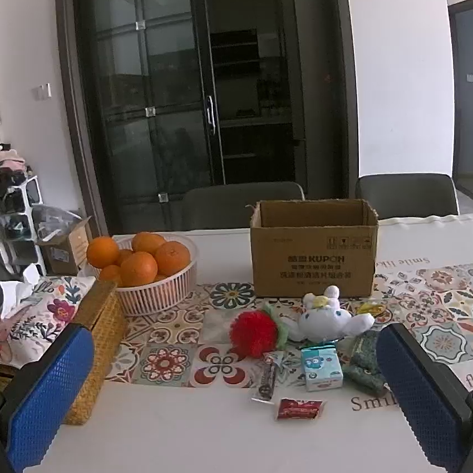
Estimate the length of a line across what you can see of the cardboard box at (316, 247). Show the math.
True span ≈ 22.7 cm
Opposite edges: (251, 248), (375, 247)
Apparent span = √((375 − 251)² + (248 − 247)²) = 124 px
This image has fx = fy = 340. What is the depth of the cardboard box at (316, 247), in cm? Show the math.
Distance = focal length × true span / apparent span = 340 × 22.7 / 124 = 62.2 cm
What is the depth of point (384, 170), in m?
1.715
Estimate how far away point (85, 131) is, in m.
1.801
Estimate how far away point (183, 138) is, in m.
1.843
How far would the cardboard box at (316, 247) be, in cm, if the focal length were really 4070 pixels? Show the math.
Distance = focal length × true span / apparent span = 4070 × 22.7 / 124 = 745.1 cm
